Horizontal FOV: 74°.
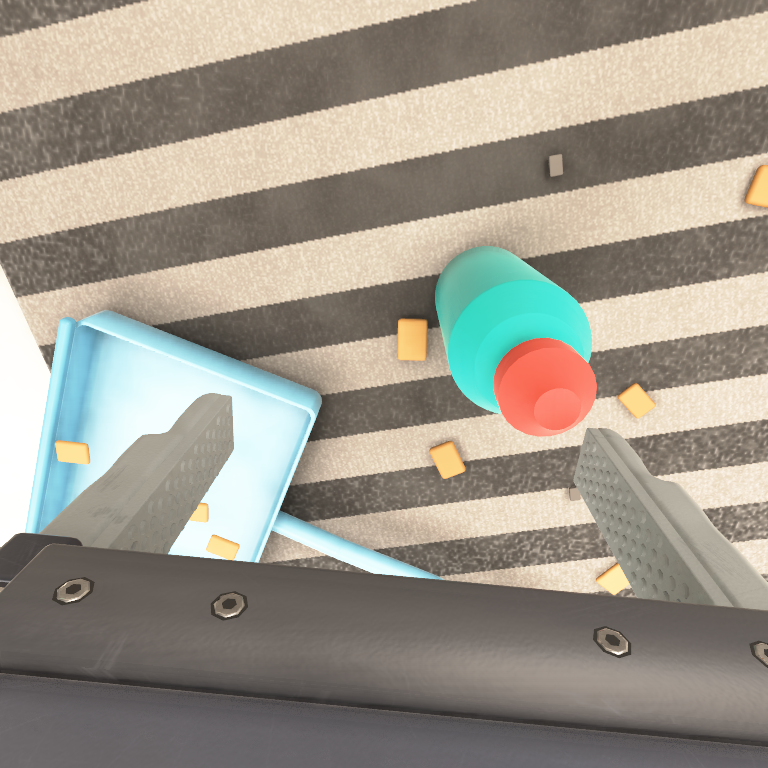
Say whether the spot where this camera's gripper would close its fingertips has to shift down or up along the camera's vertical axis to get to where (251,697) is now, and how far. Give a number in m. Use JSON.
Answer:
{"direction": "down", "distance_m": 0.018}

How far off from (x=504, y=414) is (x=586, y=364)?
0.112 ft

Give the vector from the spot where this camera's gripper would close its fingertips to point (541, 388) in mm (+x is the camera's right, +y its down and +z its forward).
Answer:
(47, -16, 12)

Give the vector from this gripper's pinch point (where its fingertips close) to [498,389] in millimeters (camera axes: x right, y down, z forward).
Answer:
(36, -15, 26)

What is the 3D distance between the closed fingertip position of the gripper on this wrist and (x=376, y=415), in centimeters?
22.1

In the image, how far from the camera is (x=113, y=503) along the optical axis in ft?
0.340

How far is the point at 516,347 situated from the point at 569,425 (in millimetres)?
36

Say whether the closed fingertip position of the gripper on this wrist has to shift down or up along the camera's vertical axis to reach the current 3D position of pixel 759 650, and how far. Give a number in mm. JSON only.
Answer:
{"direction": "down", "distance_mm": 17}

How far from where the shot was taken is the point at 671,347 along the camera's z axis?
35.4 centimetres

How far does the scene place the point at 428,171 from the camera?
1.044ft

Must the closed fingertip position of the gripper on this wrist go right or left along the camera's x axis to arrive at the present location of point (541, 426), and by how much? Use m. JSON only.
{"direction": "right", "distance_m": 0.048}

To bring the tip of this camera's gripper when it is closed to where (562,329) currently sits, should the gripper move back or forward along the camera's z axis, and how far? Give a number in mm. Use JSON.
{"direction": "forward", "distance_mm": 43}

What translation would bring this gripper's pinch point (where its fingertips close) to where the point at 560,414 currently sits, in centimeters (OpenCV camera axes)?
(5.4, -0.7, 1.3)

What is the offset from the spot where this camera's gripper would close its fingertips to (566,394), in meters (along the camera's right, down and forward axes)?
(0.055, -0.014, 0.010)

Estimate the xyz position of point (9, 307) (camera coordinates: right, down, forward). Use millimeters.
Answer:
(-277, -56, 374)

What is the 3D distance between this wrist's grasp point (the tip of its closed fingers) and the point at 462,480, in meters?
0.252

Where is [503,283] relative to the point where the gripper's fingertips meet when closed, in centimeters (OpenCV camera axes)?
(4.6, -6.2, 6.1)

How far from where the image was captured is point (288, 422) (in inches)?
15.18

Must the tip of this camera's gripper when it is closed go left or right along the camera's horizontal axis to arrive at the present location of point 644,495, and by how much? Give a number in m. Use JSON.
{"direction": "right", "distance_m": 0.057}

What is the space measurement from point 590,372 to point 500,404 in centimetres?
3.4
